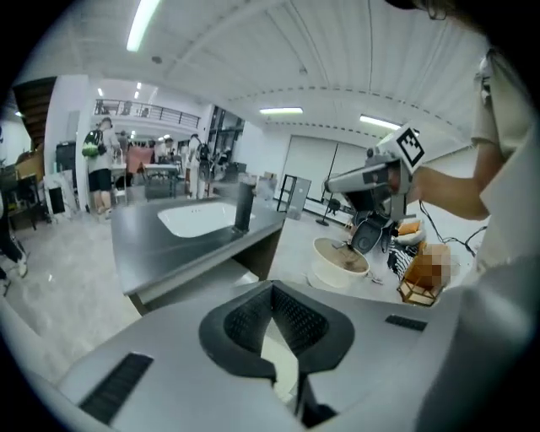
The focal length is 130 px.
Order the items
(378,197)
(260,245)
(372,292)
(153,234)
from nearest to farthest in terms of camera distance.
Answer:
(378,197) → (153,234) → (260,245) → (372,292)

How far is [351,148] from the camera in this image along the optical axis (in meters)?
3.45

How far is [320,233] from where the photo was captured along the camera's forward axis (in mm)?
2839

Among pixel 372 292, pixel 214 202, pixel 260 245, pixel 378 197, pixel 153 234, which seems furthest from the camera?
pixel 372 292

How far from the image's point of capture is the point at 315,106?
248.6cm

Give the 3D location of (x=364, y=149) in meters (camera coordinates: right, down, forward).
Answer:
(3.022, -2.202, 3.255)

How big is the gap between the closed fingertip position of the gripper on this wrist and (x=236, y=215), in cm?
38.1

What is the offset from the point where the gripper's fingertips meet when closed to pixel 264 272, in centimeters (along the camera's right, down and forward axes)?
(-5.6, 36.6, 83.7)

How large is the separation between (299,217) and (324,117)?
2971 mm

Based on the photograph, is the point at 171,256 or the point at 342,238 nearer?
the point at 171,256

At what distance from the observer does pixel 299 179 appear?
10.004ft

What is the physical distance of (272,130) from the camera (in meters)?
4.42

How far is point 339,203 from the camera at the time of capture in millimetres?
3931

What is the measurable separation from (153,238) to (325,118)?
4.38 m

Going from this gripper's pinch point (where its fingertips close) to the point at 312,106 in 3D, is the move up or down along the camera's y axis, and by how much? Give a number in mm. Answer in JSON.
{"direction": "up", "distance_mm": 2867}

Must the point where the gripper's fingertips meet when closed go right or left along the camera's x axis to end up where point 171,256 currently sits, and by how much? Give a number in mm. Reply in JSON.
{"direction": "left", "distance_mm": 264}

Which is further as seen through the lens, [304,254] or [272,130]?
[272,130]

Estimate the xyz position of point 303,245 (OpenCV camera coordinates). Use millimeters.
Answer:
(560, 462, 2123)

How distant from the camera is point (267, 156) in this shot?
486.2 centimetres

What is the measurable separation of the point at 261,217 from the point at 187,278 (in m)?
0.46

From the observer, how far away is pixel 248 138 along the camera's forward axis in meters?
5.01

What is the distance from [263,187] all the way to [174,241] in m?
4.47

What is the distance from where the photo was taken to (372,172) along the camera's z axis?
0.20 meters

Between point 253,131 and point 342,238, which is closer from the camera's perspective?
point 342,238

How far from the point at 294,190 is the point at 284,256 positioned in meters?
1.98

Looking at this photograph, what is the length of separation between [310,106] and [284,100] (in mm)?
677

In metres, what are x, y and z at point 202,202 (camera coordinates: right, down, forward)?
(-0.414, -0.093, 0.714)
